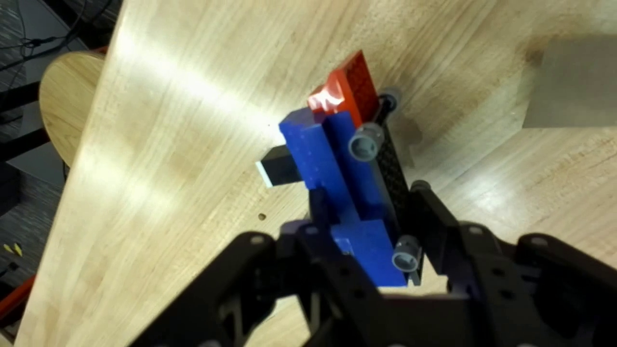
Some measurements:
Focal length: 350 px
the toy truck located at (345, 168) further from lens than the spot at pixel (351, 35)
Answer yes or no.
no
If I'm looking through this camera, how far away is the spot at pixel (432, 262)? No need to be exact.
around 15cm
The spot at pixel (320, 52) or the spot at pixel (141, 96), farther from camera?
the spot at pixel (141, 96)
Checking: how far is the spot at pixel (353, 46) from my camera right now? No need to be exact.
around 20cm
